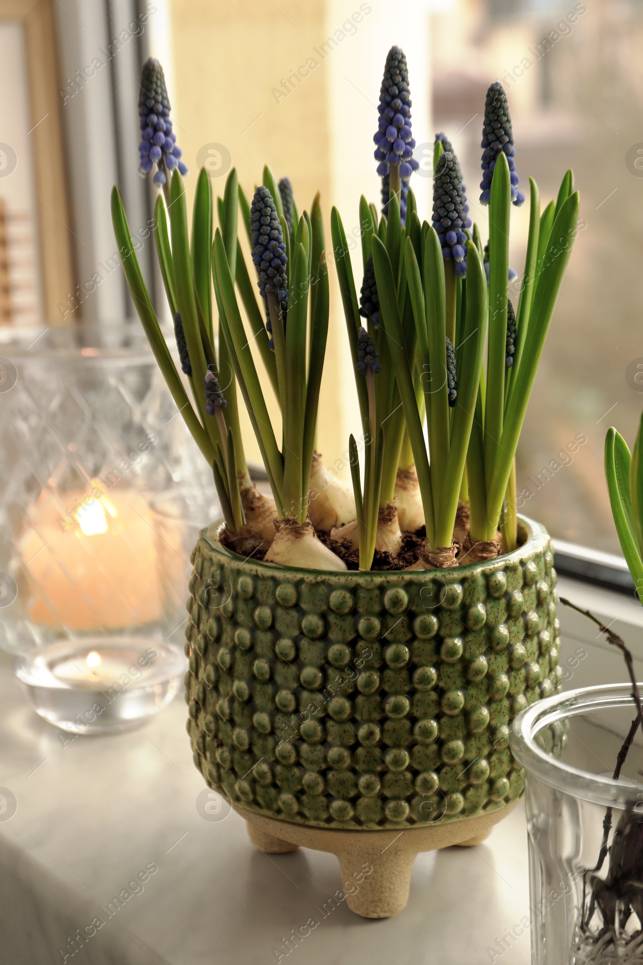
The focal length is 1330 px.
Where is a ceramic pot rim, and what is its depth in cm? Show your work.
Pixel: (450, 574)
Edges: (199, 536), (545, 548)
Size in pixels = √((545 - 199)² + (548 - 536)²) = 346 px
True size ≈ 12.4 cm
Depth = focal length · true size / size in pixels = 1330 · 12.4 / 346 = 47.7 cm
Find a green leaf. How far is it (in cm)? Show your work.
Pixel: (531, 350)
Edges: (491, 524), (574, 194)
Size in pixels = √((574 - 491)² + (524 - 194)²) = 340 px
True size ≈ 11.9 cm
Depth = focal length · true size / size in pixels = 1330 · 11.9 / 340 = 46.5 cm
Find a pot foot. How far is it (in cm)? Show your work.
Pixel: (376, 878)
Edges: (356, 836), (392, 915)
Size in pixels = √((392 - 356)² + (915 - 836)²) = 87 px
True size ≈ 3.2 cm
Depth = focal length · true size / size in pixels = 1330 · 3.2 / 87 = 48.9 cm
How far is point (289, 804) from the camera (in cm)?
46.6
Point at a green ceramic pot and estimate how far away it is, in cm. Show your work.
Pixel: (367, 682)
Edges: (188, 700), (558, 668)
Size in pixels = √((558 - 188)² + (700 - 668)²) = 371 px
True size ≈ 12.8 cm
Depth = focal length · true size / size in pixels = 1330 · 12.8 / 371 = 45.9 cm
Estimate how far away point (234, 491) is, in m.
0.502
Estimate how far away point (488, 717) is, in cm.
46.2
